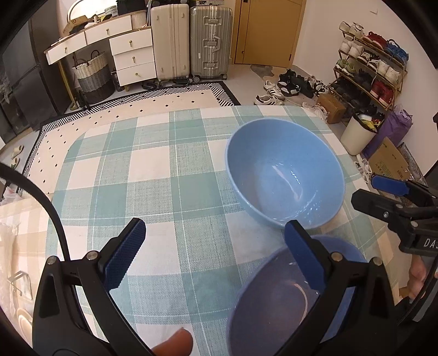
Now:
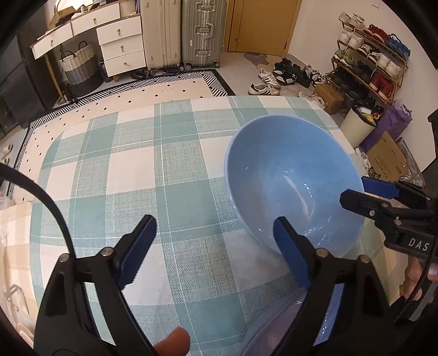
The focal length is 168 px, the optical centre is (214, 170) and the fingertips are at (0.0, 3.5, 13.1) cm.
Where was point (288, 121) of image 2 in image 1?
[280, 124]
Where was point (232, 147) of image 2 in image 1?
[230, 144]
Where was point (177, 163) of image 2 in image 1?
[189, 159]
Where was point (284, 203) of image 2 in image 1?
[276, 190]
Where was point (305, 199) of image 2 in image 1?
[294, 186]
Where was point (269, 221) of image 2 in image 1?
[264, 204]
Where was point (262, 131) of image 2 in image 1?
[257, 132]
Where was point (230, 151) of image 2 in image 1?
[228, 147]
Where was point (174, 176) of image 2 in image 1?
[186, 169]
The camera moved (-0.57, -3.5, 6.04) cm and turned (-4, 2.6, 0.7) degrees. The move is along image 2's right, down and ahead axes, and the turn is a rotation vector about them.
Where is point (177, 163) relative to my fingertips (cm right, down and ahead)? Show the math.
In image 1: (189, 159)
Lens distortion: small
Without the rotation = (189, 159) rotated by (4, -2.6, -0.7) degrees = (181, 147)
Shift in y = 147 − 163 = -16 px
Pixels from centre = 147 − 170 = -23 px
Depth = (focal length × move down − pixels from centre × move ahead) ÷ shift = (168 × (-3.5) − (-23) × 6.04) ÷ (-16) = (-588 − (-138.92)) ÷ (-16) = -449.08 ÷ (-16) = 28.1 cm
Right of the camera = (x − centre x) × depth ÷ focal length = (177 − 214) × 28.1 ÷ 168 = -6.2 cm
Down from the camera = (y − centre y) × depth ÷ focal length = (163 − 170) × 28.1 ÷ 168 = -1.2 cm
From the fingertips = (right, down, depth) − fingertips = (-6.2, -1.2, 28.1) − (0.0, 3.5, 13.1) = (-6.2, -4.7, 15.0) cm
Would closing now pinch that exact spot? no
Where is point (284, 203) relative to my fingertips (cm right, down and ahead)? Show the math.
In image 1: (276, 190)
Lens distortion: small
Without the rotation = (276, 190) rotated by (4, -2.6, -0.7) degrees = (267, 177)
Shift in y = 177 − 203 = -26 px
Pixels from centre = 177 − 170 = 7 px
Depth = (focal length × move down − pixels from centre × move ahead) ÷ shift = (168 × (-3.5) − 7 × 6.04) ÷ (-26) = (-588 − 42.28) ÷ (-26) = -630.28 ÷ (-26) = 24.2 cm
Right of the camera ≈ 10.7 cm
Down from the camera ≈ 5.0 cm
From the fingertips = (right, down, depth) − fingertips = (10.7, 5.0, 24.2) − (0.0, 3.5, 13.1) = (10.7, 1.5, 11.1) cm
Would closing now pinch that exact spot? no
